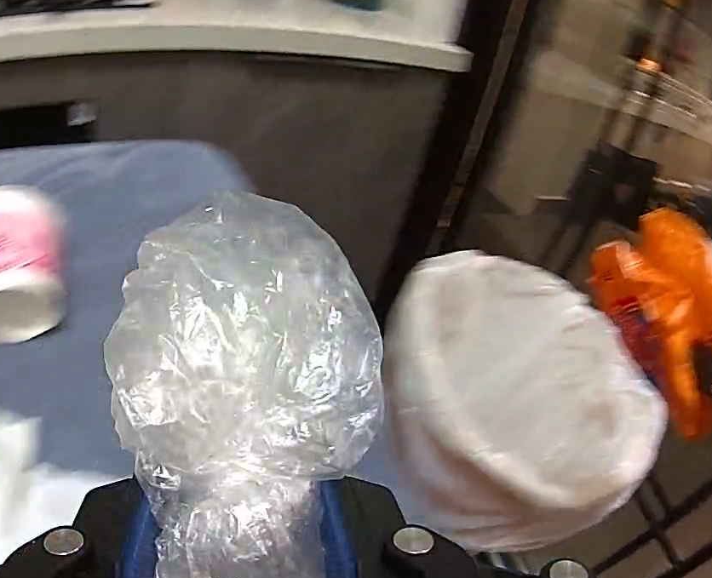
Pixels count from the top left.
Q: Does the point at x=1, y=55 sit beyond the 130 centimeters mark from the camera? Return a boolean.
A: false
Q: I'd like the distance from the camera to the point at x=479, y=500. Roughly is fine.
A: approximately 35 centimeters
Q: I'm checking: the point at x=60, y=96 further than 35 centimeters from the camera? Return a boolean.
A: true
